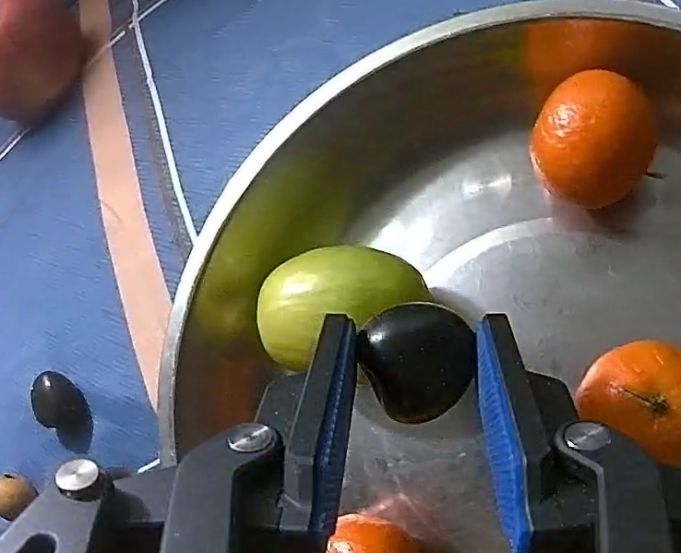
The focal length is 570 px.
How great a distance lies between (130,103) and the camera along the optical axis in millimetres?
268

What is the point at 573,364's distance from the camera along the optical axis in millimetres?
156

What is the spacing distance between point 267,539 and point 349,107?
139mm

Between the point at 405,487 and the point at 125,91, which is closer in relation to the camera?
the point at 405,487

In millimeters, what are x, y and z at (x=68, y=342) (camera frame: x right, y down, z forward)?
(-131, 35, 249)

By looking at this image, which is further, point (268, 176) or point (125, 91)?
point (125, 91)

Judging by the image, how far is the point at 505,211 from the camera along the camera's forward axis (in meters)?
0.175

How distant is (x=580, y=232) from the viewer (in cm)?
16.3

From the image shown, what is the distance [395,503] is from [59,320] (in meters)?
0.182

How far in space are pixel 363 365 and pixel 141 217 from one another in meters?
0.158

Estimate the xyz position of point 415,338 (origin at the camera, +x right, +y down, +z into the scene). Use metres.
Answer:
(0.016, 0.013, 0.118)

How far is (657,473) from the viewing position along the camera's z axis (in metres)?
0.068

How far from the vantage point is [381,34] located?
21.1cm

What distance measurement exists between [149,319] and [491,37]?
171mm

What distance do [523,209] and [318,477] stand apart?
12.3cm

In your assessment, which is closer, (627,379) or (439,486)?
(627,379)

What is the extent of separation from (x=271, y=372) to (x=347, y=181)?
7.0cm

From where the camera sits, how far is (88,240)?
25.7cm

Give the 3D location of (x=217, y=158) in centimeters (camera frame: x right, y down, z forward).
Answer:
(-5.3, -4.8, 23.1)

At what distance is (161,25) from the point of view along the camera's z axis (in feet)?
0.901

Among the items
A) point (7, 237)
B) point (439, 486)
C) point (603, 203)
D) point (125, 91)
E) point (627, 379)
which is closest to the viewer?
point (627, 379)

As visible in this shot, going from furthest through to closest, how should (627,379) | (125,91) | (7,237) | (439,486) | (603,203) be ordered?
(7,237) > (125,91) > (439,486) > (603,203) > (627,379)

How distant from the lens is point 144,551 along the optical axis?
7.3 cm
